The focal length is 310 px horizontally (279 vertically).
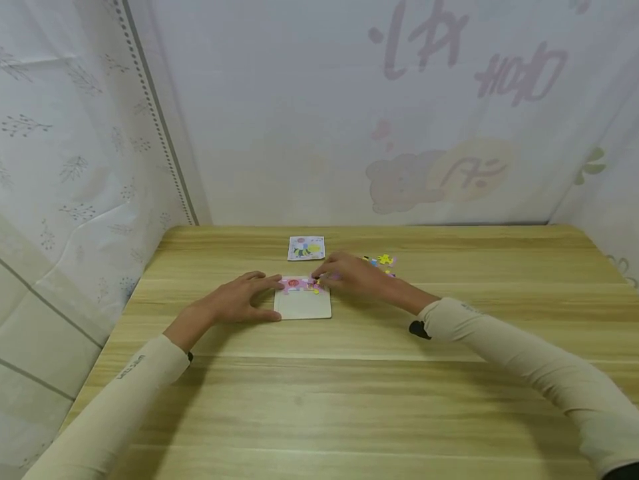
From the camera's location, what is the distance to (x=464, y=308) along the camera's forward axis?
45.7cm

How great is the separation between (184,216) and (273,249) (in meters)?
0.24

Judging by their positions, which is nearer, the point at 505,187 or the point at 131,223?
the point at 131,223

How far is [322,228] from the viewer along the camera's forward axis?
2.496ft

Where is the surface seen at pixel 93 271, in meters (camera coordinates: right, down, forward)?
(-0.396, 0.060, 0.525)

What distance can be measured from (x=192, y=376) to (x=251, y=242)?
13.07 inches

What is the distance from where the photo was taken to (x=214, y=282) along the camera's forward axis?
25.90 inches

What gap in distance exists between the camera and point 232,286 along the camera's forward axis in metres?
0.55

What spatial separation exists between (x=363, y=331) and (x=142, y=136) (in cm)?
57.6

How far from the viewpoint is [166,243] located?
711 millimetres

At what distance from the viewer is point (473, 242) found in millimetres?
740

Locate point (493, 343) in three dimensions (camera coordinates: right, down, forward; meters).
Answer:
(0.227, 0.149, 0.416)

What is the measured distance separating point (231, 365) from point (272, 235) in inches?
13.14

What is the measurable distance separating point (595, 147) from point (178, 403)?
906mm

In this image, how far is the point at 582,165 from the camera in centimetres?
65.5

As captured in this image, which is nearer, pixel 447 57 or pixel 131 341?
pixel 447 57

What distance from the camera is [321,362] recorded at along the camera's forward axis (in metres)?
0.52

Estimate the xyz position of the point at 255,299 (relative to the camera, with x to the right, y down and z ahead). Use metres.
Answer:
(-0.128, 0.130, 0.608)

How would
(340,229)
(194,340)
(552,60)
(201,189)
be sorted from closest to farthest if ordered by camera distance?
1. (194,340)
2. (552,60)
3. (201,189)
4. (340,229)

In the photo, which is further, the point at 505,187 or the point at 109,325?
the point at 505,187

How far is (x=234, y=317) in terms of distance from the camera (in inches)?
20.27

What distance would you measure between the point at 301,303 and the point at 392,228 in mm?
313

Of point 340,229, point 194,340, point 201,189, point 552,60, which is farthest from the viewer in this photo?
point 340,229
